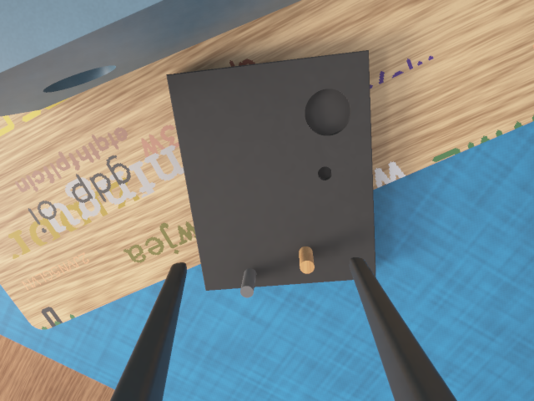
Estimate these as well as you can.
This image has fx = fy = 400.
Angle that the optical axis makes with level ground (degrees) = 71
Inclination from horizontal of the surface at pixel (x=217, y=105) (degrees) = 0
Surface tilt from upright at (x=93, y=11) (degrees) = 90
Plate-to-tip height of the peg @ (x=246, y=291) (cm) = 2
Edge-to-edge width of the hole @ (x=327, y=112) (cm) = 2
